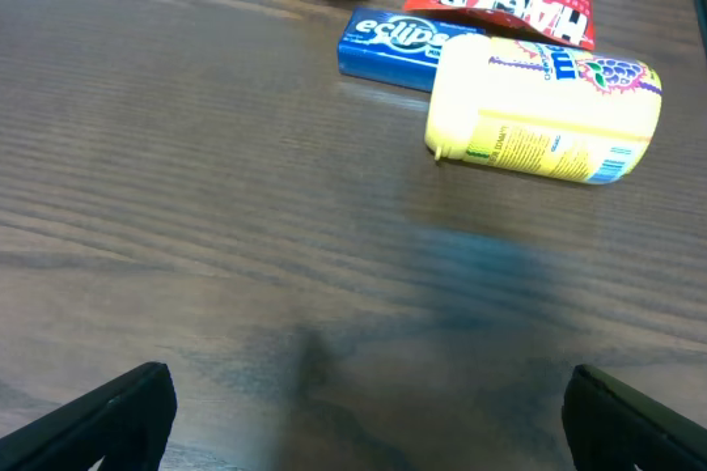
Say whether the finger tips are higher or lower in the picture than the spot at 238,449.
Higher.
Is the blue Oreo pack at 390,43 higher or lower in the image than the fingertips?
Higher.
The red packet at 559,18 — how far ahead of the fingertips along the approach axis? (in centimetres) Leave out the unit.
20.6
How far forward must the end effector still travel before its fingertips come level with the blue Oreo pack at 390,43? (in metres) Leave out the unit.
0.182
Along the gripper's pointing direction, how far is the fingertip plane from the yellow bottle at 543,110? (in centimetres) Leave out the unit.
10.8
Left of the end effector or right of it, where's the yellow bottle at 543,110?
right
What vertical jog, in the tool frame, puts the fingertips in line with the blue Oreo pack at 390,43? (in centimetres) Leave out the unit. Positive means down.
-6.5
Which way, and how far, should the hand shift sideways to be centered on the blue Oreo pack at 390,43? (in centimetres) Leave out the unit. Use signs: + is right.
+1.3
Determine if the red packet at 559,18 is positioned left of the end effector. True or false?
False.
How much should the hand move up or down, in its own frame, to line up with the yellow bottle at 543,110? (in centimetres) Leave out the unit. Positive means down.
-4.2
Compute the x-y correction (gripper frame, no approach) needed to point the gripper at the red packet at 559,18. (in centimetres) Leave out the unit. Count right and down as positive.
(+11.3, -7.8)
